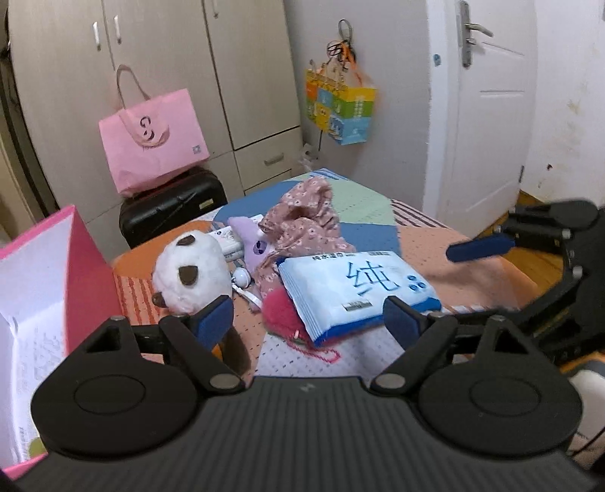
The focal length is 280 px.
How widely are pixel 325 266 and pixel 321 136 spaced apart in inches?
39.89

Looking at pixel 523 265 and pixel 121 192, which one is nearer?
pixel 121 192

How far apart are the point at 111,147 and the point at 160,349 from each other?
0.84 m

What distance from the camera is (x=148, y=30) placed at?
0.63 meters

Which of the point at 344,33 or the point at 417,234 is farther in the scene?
the point at 344,33

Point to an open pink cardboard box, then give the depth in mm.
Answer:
[81,265], 186 mm

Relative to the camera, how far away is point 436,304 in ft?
0.70

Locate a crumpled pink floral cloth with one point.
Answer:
(302,223)

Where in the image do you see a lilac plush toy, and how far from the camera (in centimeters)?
[252,244], 26.9 centimeters

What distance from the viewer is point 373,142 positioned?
0.90 m

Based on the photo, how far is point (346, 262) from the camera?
22.9cm

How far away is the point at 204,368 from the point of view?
6.5cm

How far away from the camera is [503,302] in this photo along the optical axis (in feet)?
0.70

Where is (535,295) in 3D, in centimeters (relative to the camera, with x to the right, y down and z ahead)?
(23.7, 6.3, 21.4)

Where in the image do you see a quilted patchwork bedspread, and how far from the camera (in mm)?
(363, 211), 355 mm

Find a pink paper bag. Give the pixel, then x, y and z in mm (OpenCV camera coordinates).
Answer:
(151, 142), at (-463, -274, 726)

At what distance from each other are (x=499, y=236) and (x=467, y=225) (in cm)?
105.9

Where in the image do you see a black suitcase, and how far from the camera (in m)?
[172,210], 0.760 m

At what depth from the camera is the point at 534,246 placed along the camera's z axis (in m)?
0.15

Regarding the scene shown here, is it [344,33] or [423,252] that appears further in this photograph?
[344,33]

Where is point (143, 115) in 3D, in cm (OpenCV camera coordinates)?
(-49.5, -36.3, 70.5)

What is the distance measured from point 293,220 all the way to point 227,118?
90.4cm

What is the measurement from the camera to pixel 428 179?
2.597 ft
